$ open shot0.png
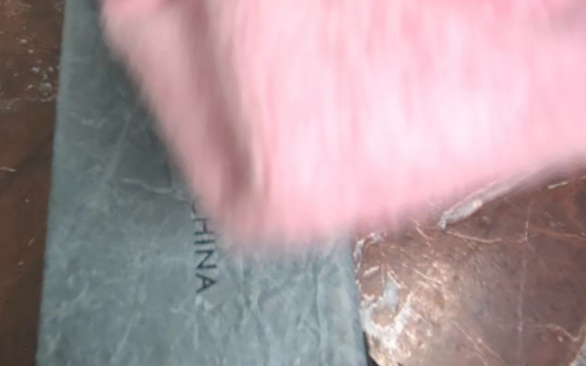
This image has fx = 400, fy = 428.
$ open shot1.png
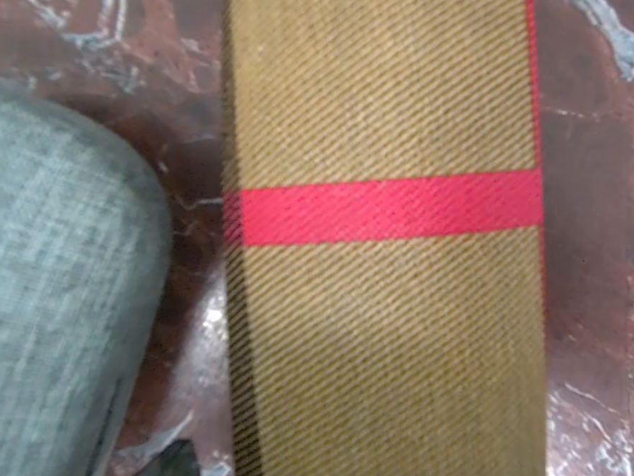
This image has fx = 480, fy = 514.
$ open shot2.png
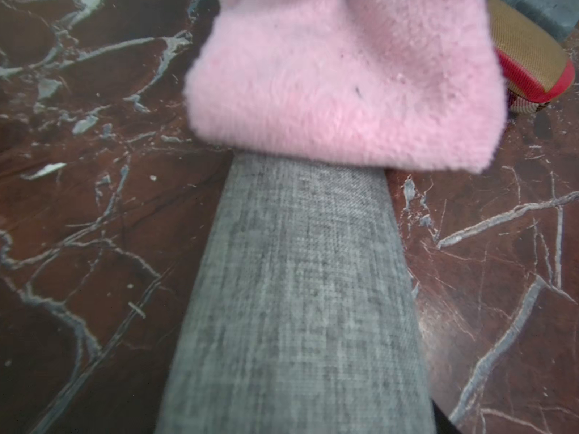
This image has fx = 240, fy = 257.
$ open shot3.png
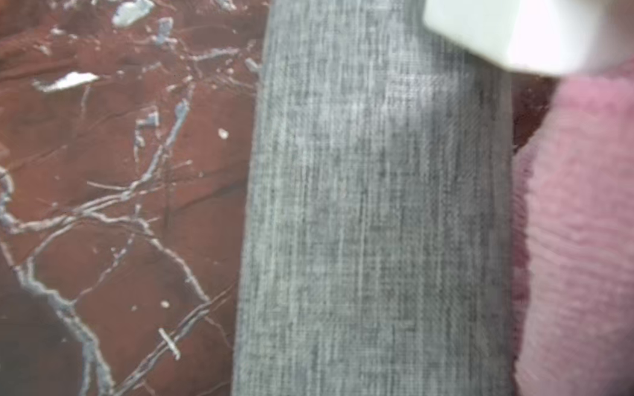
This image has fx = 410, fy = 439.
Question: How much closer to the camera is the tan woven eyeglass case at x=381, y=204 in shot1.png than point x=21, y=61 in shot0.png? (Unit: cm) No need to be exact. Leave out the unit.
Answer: 3

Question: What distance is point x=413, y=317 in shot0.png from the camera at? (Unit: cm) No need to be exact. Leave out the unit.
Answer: 13

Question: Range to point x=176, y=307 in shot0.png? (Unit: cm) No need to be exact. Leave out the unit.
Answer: 8

